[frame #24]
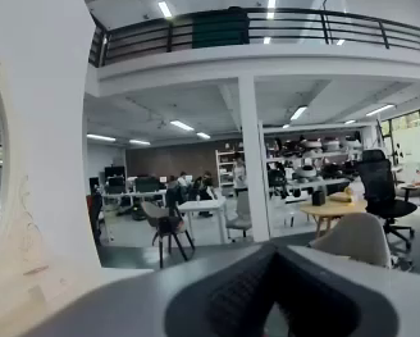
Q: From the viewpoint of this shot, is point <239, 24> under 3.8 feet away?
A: no
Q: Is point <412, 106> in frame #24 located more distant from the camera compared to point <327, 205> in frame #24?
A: yes
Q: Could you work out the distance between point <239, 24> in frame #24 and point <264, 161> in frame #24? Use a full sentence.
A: Going straight from point <239, 24> in frame #24 to point <264, 161> in frame #24 covers 7.5 feet.
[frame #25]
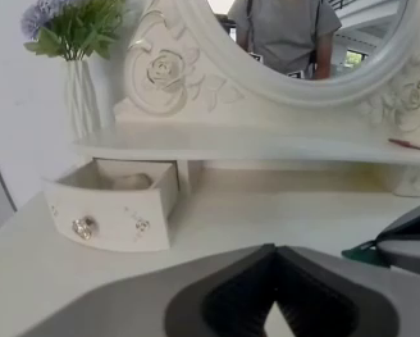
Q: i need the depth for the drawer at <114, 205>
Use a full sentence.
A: Along the camera's viewing axis, the drawer at <114, 205> is 0.7 feet out.
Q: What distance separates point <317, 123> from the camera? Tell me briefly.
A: The distance from the camera to point <317, 123> is 1.1 feet.
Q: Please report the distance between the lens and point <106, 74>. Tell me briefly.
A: The picture puts point <106, 74> at a depth of 1.2 feet.
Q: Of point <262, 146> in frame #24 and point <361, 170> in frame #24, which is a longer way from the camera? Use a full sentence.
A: Of point <262, 146> in frame #24 and point <361, 170> in frame #24, the one with the larger depth is point <262, 146> in frame #24.
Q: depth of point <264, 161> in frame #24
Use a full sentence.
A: The distance between the lens and point <264, 161> in frame #24 is 8.5 feet.
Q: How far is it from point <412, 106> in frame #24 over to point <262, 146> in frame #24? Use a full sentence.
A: Measured in 3D, the distance from point <412, 106> in frame #24 to point <262, 146> in frame #24 is 15.9 feet.
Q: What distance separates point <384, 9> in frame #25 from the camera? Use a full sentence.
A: Point <384, 9> in frame #25 has a depth from the camera of 6.4 feet.
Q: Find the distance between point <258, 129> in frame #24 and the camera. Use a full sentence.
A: From the lens, point <258, 129> in frame #24 is about 8.3 feet away.
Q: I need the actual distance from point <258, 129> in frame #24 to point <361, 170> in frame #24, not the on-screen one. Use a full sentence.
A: A string stretched from point <258, 129> in frame #24 to point <361, 170> in frame #24 would measure 4.9 feet.
